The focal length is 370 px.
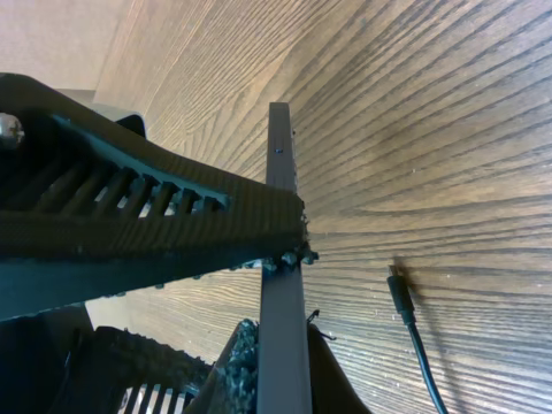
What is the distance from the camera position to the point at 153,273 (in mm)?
61

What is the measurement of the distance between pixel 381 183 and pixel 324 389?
165 millimetres

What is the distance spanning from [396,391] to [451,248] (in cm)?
10.3

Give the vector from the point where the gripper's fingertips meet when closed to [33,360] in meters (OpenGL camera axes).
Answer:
(-0.079, -0.014, -0.024)

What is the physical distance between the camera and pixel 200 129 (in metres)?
0.402

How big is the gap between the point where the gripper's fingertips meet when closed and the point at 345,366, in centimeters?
19.0

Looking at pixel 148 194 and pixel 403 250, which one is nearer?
pixel 148 194

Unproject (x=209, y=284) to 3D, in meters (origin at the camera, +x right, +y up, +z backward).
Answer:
(-0.077, -0.091, -0.443)

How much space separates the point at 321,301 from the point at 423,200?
118 millimetres

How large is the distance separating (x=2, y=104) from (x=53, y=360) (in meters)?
0.088

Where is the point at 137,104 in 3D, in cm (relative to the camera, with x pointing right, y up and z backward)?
(-21.0, 15.7, -57.4)

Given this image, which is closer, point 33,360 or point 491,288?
point 33,360

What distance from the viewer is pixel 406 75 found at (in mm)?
189

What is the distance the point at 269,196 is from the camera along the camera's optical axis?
0.077m

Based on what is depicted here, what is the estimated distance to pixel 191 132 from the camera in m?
0.420

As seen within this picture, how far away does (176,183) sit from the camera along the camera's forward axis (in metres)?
0.079

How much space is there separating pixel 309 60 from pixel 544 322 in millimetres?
196

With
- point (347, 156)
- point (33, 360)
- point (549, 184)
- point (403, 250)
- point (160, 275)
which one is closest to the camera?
point (160, 275)

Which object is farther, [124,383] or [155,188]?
[124,383]

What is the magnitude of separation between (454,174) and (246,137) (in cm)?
19.2

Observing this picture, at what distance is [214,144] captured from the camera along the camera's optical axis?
0.378 meters

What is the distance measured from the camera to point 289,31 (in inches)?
10.19

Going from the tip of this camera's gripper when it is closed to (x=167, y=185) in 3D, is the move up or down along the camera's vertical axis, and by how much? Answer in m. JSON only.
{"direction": "up", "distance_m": 0.039}

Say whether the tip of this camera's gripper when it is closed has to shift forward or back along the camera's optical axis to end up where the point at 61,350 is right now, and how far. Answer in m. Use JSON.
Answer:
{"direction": "forward", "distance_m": 0.032}

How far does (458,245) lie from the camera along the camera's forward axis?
0.179m

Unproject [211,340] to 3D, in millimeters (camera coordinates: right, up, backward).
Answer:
(-80, -166, -467)

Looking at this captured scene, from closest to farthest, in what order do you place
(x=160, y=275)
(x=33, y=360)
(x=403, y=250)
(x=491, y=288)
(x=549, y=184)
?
(x=160, y=275) → (x=33, y=360) → (x=549, y=184) → (x=491, y=288) → (x=403, y=250)
